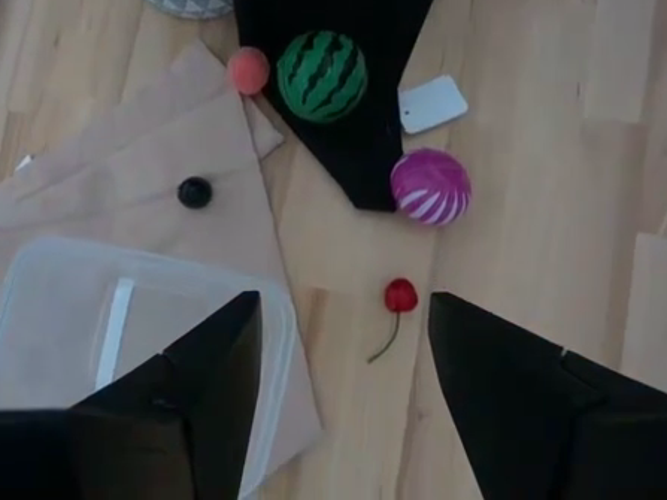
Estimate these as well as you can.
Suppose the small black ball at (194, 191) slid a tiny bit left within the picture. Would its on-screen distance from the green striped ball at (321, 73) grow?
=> yes
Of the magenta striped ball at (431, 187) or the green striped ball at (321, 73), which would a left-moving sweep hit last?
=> the green striped ball
